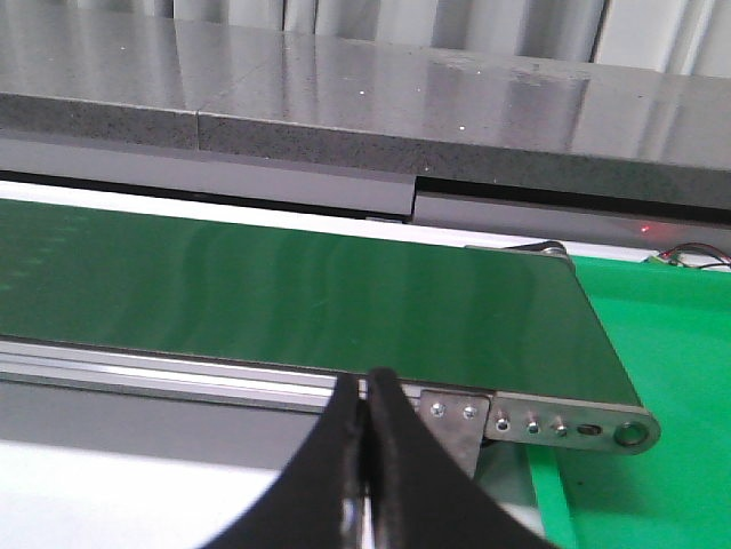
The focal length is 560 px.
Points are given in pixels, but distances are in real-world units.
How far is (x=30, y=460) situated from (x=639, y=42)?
1.158 metres

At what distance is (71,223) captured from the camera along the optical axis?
15.27 inches

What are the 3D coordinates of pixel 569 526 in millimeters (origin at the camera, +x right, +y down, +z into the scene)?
(97, 124, 266)

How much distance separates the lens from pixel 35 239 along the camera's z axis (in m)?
0.365

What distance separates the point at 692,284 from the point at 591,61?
2.460 ft

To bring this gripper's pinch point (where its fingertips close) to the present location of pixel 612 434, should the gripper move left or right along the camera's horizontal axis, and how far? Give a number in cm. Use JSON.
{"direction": "right", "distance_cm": 11.8}

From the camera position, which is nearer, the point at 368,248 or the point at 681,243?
the point at 368,248

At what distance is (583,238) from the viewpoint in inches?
23.75

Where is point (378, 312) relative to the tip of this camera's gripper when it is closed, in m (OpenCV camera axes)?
(0.007, -0.002, 0.209)

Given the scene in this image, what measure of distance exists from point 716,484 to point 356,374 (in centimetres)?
22.3

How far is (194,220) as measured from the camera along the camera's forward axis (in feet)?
1.337

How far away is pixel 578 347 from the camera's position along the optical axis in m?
0.311

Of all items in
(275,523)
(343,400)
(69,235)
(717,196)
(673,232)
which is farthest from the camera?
(673,232)

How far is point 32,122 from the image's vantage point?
0.558m

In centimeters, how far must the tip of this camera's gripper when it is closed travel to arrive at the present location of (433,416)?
17.3

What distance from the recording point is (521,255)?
402mm

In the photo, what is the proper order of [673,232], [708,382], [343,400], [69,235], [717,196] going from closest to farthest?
[343,400] < [69,235] < [708,382] < [717,196] < [673,232]

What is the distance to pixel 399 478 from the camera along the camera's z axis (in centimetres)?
7.5

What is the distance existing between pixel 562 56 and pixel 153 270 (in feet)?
3.254

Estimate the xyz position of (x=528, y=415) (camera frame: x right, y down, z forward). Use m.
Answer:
(0.080, 0.074, 0.272)

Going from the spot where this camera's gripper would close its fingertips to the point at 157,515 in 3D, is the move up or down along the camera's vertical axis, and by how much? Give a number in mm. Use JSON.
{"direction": "down", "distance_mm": 93}

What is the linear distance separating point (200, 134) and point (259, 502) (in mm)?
527

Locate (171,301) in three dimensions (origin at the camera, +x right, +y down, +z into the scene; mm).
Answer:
(-107, 23, 318)

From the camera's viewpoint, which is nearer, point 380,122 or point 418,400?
point 418,400

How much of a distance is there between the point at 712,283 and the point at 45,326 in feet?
1.642

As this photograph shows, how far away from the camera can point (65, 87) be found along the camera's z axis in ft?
1.879

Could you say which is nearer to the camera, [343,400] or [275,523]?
[275,523]
